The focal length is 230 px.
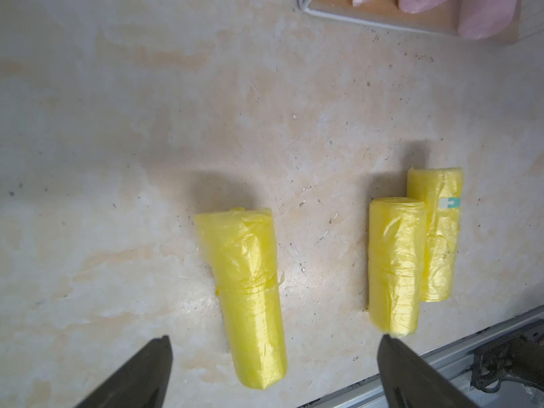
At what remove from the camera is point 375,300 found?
24.6 cm

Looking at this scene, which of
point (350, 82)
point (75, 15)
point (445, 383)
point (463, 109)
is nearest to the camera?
point (445, 383)

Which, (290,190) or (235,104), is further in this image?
(290,190)

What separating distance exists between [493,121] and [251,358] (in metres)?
0.405

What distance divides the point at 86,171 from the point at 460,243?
0.435 m

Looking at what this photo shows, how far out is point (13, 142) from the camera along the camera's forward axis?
150 millimetres

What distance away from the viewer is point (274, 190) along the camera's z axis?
0.217m

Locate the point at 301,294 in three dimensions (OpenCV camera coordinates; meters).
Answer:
(0.031, 0.090, 0.240)

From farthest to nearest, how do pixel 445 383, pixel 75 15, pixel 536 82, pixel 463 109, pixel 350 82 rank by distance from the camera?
pixel 536 82, pixel 463 109, pixel 350 82, pixel 75 15, pixel 445 383

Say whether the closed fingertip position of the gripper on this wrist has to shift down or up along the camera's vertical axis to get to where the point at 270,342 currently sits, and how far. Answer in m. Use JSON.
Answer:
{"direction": "down", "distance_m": 0.051}

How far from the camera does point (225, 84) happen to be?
19.3cm

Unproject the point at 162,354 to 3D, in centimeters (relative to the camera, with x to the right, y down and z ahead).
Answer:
(-4.1, 5.3, 8.2)

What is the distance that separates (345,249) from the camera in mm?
253

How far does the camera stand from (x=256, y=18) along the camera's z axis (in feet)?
0.645

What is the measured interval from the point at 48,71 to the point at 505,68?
483 millimetres

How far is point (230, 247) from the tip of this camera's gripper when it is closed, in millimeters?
79

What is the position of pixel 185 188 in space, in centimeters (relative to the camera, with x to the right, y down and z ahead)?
(-7.2, -1.1, 19.0)

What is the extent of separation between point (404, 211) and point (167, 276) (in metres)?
0.224

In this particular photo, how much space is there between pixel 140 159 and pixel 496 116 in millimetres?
431

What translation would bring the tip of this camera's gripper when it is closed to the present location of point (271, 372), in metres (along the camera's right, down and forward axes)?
(0.000, 0.076, 0.091)

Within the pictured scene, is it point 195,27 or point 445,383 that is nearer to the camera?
point 445,383

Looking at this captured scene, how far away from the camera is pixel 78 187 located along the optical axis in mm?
164

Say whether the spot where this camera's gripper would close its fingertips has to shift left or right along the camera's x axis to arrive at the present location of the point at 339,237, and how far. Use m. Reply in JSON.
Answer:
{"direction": "right", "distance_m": 0.074}

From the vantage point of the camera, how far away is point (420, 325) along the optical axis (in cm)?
31.4

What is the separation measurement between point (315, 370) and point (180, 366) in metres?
0.151

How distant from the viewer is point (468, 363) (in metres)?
0.366

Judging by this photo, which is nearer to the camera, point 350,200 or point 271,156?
point 271,156
